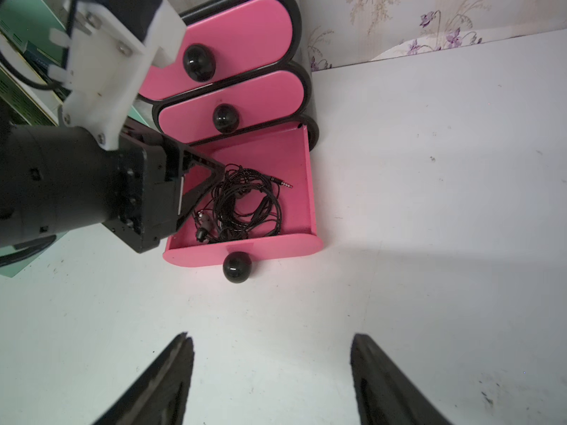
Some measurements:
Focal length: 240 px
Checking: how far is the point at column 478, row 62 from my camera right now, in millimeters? About 351 millimeters.
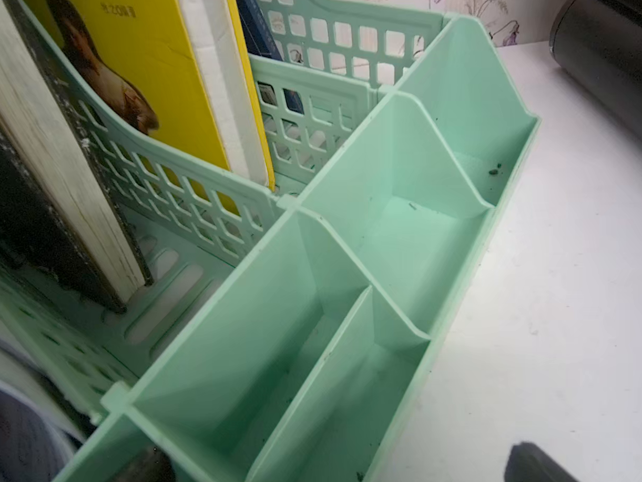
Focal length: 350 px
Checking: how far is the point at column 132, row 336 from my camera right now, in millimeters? About 210 millimeters.
